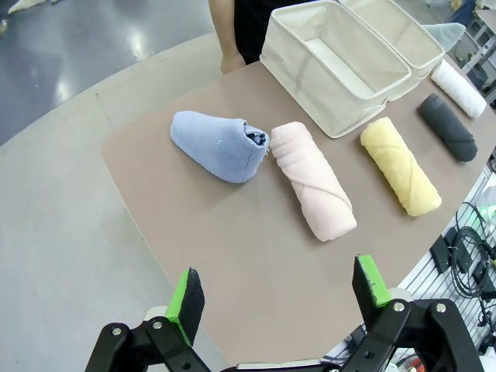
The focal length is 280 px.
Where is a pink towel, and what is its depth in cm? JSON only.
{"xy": [326, 205], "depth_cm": 45.5}
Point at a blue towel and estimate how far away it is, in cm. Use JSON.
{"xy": [229, 147], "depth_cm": 38.8}
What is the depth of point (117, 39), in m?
1.724
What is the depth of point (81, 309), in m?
1.132
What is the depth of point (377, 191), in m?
0.561
